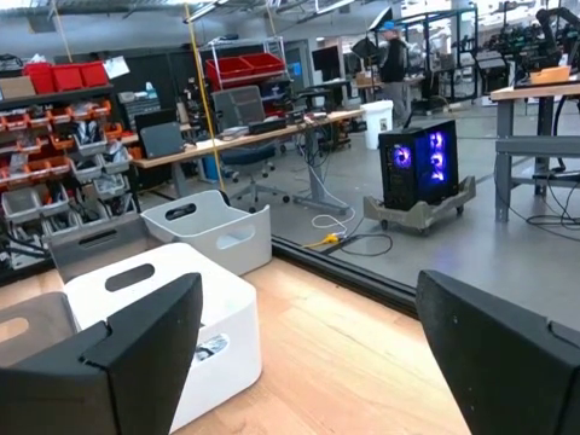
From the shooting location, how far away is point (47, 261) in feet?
2.209

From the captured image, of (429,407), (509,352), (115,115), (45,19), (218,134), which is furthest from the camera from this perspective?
(45,19)

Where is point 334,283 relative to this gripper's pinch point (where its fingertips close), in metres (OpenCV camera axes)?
(0.050, 0.065, 0.388)

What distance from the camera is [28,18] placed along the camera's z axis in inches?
149.60

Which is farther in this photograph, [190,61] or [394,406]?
[190,61]

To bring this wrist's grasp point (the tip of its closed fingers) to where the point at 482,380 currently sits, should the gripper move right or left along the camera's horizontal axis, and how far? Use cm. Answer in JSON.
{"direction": "right", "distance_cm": 3.4}

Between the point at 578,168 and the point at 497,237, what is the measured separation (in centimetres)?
86.2

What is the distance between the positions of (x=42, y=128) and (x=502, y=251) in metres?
2.462

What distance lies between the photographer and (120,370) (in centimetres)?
6.0

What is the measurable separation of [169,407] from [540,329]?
0.074m

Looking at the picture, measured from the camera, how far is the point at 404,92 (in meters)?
4.503

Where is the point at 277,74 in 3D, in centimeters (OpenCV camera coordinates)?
(-11.9, -127.9, 347.4)

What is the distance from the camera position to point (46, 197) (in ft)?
6.355

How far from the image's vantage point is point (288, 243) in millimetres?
601

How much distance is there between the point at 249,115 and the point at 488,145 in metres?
2.467

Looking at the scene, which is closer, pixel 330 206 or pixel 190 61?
pixel 330 206

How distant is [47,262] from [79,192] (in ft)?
5.259

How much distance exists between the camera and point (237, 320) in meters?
0.314

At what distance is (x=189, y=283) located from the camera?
94 millimetres

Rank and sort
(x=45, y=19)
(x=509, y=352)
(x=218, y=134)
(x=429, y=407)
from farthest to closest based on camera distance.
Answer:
(x=45, y=19) → (x=218, y=134) → (x=429, y=407) → (x=509, y=352)

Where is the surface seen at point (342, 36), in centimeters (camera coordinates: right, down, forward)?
(61.7, -215.1, 466.1)

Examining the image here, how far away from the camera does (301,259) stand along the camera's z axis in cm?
55.3

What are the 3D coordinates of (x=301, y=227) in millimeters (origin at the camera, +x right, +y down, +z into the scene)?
(78, 74, 2837)

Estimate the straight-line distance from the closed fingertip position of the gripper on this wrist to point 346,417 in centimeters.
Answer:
23.8

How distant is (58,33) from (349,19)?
10.666ft

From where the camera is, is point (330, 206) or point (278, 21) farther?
point (278, 21)

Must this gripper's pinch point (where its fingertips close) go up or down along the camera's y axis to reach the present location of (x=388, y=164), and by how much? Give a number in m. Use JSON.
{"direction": "up", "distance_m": 0.366}
